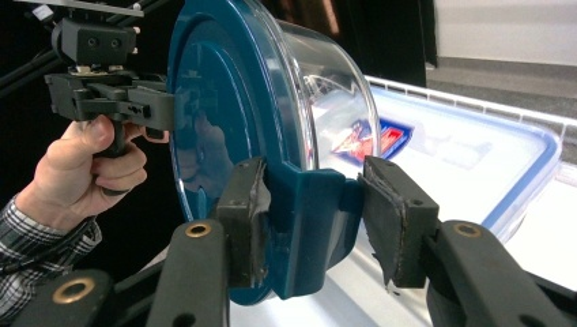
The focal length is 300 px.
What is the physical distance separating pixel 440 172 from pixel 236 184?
15.8 cm

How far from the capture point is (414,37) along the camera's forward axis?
122.4 centimetres

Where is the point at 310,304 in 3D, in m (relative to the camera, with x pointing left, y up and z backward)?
(-0.035, -0.207, -0.435)

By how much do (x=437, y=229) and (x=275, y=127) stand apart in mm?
55

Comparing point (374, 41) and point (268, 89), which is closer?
point (268, 89)

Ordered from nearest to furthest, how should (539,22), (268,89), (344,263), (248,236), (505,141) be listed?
(248,236)
(268,89)
(505,141)
(344,263)
(539,22)

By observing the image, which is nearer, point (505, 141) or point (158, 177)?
point (505, 141)

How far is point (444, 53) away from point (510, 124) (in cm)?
184.9

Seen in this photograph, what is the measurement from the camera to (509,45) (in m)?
1.45

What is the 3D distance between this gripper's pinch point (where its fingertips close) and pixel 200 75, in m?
0.11

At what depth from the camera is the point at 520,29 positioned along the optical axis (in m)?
1.37

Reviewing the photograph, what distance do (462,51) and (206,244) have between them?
2.00 metres

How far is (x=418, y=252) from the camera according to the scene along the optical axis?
0.244ft

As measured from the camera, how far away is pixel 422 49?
1232 mm

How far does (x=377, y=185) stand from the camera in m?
0.09

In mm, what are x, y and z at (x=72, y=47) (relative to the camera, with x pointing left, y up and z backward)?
(166, 91, -227)

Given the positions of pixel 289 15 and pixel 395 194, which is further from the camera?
pixel 289 15

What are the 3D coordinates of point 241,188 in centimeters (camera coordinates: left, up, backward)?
(1.2, -0.7, -8.1)

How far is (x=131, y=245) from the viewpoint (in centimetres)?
119.2

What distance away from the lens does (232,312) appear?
47.2cm

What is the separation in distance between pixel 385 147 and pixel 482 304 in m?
0.18

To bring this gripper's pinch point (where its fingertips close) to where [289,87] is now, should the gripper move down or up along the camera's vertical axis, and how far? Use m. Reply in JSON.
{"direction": "up", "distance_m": 0.034}

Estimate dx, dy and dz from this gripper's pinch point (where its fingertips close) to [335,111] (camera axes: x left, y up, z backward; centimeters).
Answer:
(-1.2, 3.2, -1.8)

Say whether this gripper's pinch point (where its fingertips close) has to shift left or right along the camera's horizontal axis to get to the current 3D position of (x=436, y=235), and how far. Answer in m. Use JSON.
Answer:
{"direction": "right", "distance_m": 0.028}

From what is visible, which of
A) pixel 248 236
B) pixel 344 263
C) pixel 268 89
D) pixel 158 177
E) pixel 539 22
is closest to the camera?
pixel 248 236

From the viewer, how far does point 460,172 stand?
0.19 m
